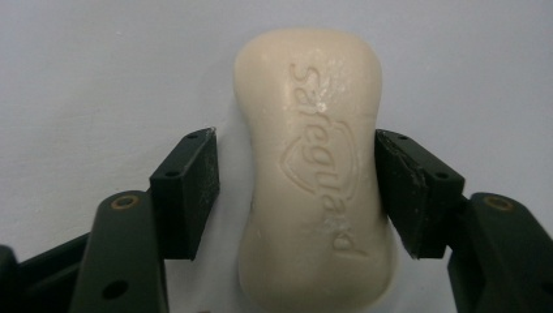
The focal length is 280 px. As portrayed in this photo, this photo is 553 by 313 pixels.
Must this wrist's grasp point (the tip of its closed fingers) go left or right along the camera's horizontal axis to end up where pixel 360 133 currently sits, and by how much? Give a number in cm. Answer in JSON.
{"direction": "right", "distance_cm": 2.0}

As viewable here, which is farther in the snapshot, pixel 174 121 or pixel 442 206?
pixel 174 121

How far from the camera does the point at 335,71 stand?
8.0cm

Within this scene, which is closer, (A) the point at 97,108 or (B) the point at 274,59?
(B) the point at 274,59

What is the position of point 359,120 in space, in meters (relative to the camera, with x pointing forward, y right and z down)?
(0.082, 0.024, -0.010)

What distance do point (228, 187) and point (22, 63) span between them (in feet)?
0.296

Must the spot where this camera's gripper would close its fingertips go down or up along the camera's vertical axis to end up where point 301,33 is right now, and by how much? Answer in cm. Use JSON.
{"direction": "up", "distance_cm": 3.2}

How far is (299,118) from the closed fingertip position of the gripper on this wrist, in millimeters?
30

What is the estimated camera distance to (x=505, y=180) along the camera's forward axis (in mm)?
123

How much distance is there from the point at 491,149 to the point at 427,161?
72 millimetres

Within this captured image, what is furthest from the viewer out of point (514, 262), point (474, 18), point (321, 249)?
point (474, 18)

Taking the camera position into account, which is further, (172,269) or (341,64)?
(172,269)

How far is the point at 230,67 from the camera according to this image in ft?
0.377

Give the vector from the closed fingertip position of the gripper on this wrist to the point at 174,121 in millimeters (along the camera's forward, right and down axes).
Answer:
(2, -45, -9)

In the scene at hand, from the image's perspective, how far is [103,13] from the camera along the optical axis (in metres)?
0.111

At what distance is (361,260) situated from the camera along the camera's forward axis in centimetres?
7.7

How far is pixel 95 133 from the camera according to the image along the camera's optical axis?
0.106 m

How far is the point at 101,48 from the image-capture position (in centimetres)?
10.9

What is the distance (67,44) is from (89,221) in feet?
0.223

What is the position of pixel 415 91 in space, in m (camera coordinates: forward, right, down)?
(0.123, 0.061, -0.028)

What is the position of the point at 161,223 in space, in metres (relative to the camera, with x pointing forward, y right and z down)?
(0.071, -0.029, 0.017)

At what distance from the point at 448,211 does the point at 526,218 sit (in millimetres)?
15

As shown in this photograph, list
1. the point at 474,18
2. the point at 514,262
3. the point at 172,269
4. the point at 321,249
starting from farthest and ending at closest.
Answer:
the point at 474,18 > the point at 172,269 > the point at 321,249 > the point at 514,262

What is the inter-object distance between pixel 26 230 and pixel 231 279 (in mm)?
74

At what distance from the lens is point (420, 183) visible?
7.1 centimetres

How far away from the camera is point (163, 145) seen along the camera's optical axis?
108mm

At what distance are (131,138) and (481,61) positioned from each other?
155 millimetres
